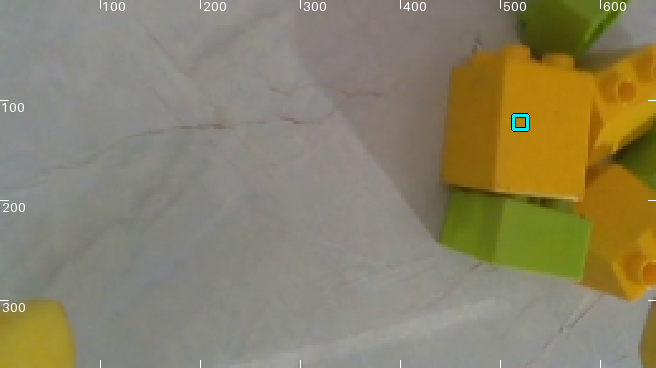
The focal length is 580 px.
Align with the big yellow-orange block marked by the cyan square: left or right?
Right
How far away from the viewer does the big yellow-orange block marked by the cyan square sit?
163 millimeters
